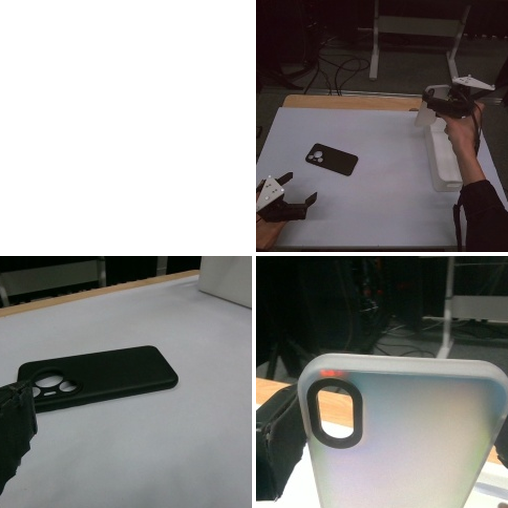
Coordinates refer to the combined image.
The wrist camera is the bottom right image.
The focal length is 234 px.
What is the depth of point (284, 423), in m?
0.072
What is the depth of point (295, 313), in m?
1.419
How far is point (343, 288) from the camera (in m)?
1.311
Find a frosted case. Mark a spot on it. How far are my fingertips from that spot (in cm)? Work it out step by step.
Where the fingertips would meet: pixel (391, 397), depth: about 11.2 cm
Frosted case: pixel (408, 437), depth: about 8.0 cm
Ahead = object depth - fingertip depth = 8.0 - 11.2 = -3.2 cm
Right of the fingertips: about 0.3 cm
Down from the fingertips: about 1.2 cm
Straight-line distance = sqrt(ahead^2 + right^2 + down^2) = sqrt((-3.2)^2 + 0.3^2 + 1.2^2) = 3.4 cm
